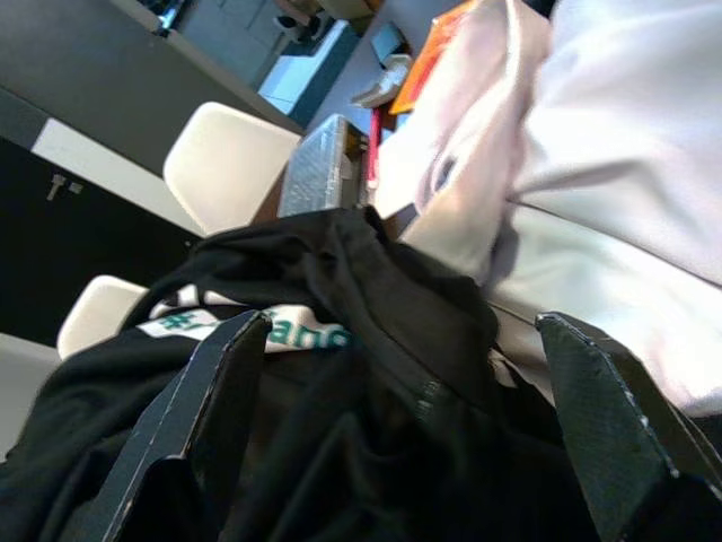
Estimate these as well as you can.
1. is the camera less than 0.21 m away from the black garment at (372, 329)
yes
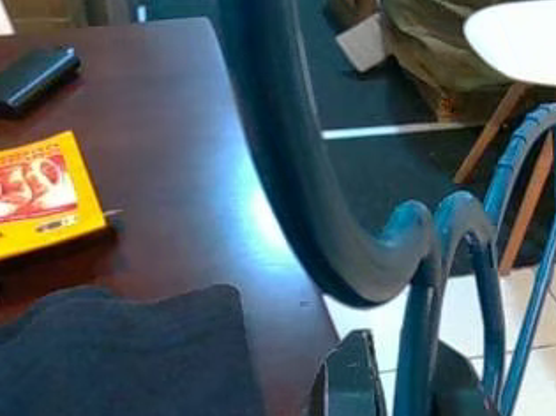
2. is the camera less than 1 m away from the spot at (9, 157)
yes
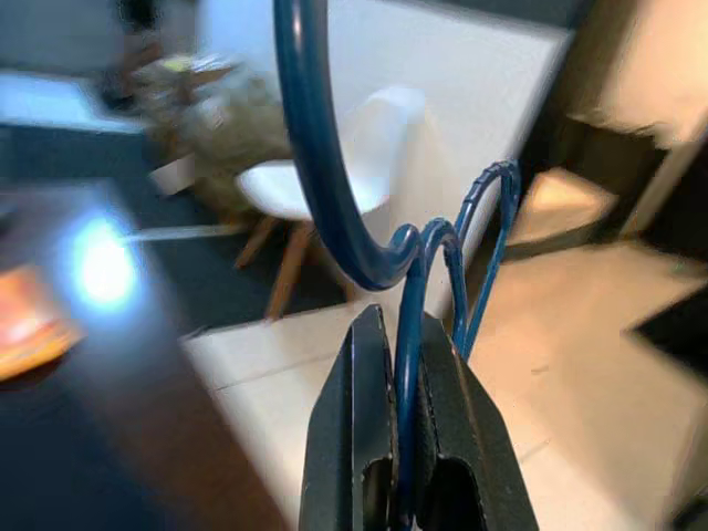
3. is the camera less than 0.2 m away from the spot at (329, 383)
yes
